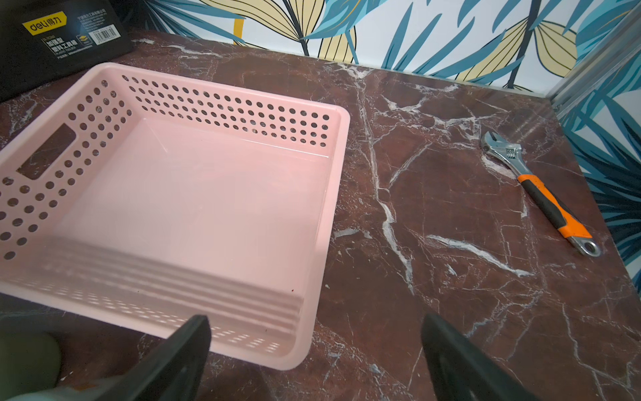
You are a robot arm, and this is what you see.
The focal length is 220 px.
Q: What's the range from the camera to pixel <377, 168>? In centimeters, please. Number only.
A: 34.2
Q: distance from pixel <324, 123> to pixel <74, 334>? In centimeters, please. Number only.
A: 34.6
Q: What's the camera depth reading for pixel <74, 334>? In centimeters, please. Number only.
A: 22.9
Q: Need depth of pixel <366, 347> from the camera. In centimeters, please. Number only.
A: 23.4
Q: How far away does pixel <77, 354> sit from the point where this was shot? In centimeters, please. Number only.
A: 22.2
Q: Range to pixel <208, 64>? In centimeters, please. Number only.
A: 44.0
